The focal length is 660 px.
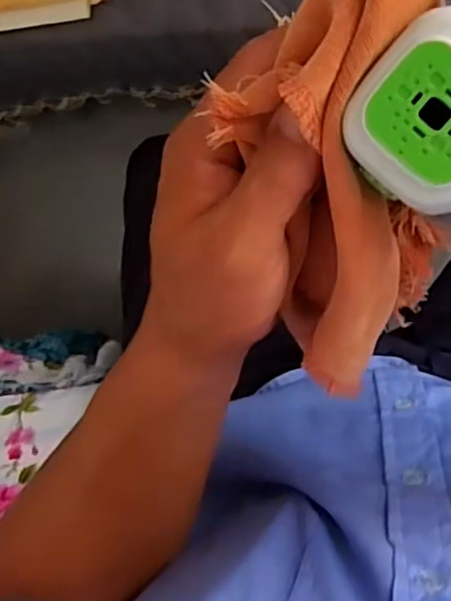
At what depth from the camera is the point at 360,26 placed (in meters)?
0.190

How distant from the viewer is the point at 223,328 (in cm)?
24.6

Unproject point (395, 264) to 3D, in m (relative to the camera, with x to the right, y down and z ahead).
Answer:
(0.064, -0.015, 0.247)

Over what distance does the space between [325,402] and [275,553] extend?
0.176m

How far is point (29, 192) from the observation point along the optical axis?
1298 mm

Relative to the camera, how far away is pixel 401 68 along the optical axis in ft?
0.619

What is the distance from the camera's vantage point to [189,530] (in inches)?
14.70

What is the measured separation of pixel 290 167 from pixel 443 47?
6.4 cm

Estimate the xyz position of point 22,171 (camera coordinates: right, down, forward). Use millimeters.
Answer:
(-397, -263, 1288)

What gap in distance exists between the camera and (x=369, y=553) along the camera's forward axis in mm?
300

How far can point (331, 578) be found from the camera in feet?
0.968

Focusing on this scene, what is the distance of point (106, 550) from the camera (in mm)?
340

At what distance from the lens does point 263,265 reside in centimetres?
23.4

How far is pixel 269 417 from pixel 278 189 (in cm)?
26.8

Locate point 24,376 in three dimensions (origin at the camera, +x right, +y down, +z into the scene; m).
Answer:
(-0.223, 0.077, 0.778)

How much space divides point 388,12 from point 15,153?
47.10 inches
